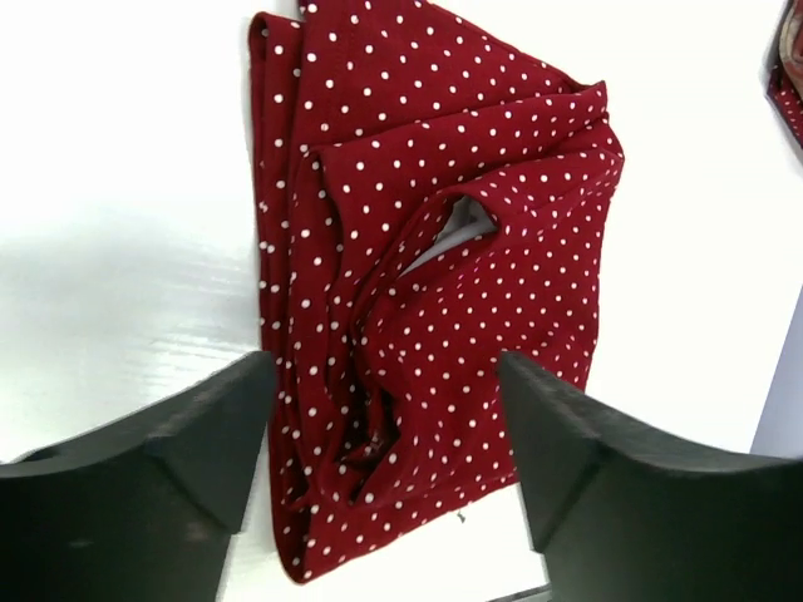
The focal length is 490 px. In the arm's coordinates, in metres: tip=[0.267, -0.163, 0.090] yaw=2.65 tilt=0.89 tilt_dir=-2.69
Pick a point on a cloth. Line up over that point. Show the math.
Cloth: at (394, 112)
Where the gripper would land: (293, 319)
Gap right in the image ≈ 0.049 m
Gap up in the image ≈ 0.086 m
Image right, in the arm's axes = (cos(yaw), sin(yaw)) = (cos(2.65), sin(2.65)) = (-0.882, 0.472)
Image up, in the arm's axes = (-sin(yaw), cos(yaw)) = (-0.472, -0.882)
Move = gap right · image right + gap up · image up = 0.049 · (-0.882, 0.472) + 0.086 · (-0.472, -0.882) = (-0.084, -0.053) m
Goal = tip + move = (0.267, -0.163) + (-0.084, -0.053) = (0.183, -0.216) m
Distance to move = √((-0.084)² + (-0.053)²) = 0.099 m
Already lined up (within 0.02 m)? 0.099 ≥ 0.02, so no
